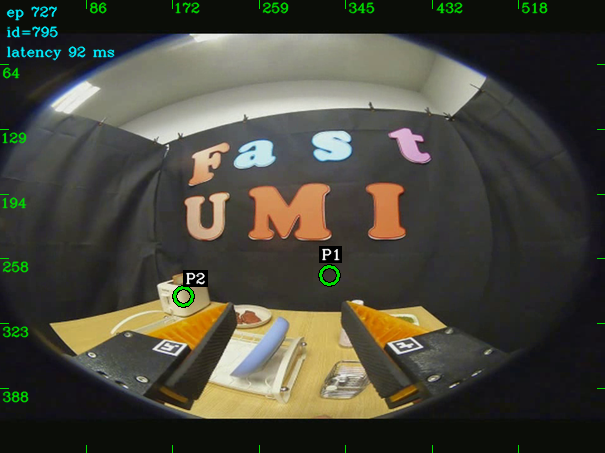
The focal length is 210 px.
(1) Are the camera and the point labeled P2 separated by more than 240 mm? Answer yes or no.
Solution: yes
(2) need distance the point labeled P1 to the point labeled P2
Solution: 550 mm
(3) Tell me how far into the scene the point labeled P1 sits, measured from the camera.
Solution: 777 mm
